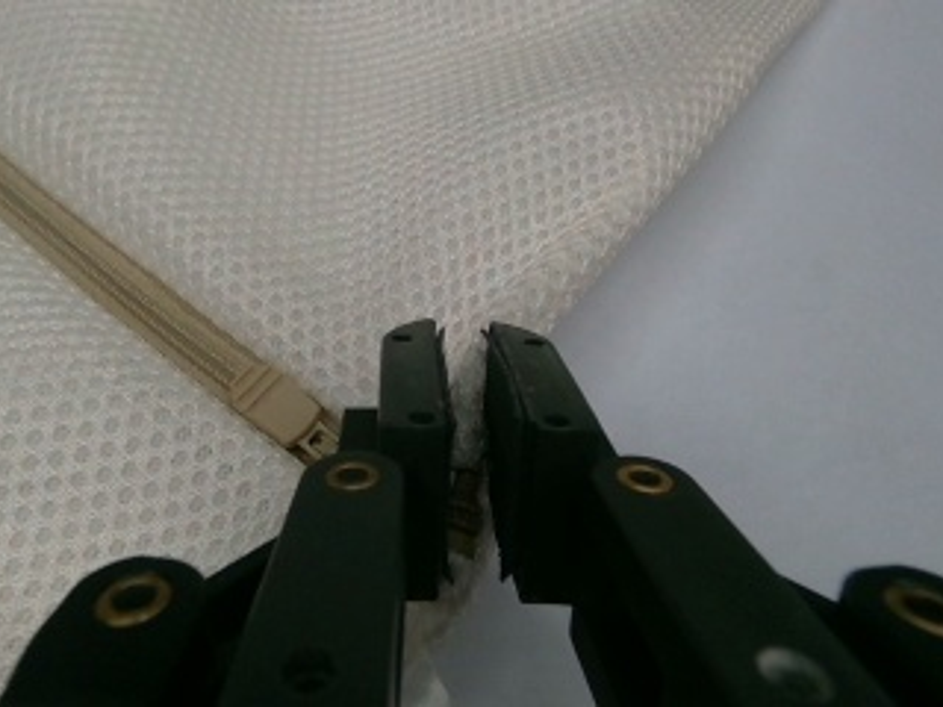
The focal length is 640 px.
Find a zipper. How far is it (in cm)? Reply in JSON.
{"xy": [187, 337], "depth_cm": 11.1}
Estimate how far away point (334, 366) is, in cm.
10.8
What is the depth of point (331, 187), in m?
0.144
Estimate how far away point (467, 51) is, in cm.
17.1
